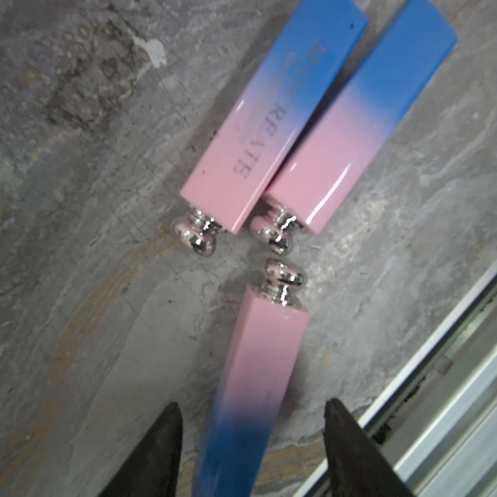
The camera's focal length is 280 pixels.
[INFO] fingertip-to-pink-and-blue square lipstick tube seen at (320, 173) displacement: Right by 2 centimeters, up by 7 centimeters and forward by 2 centimeters.
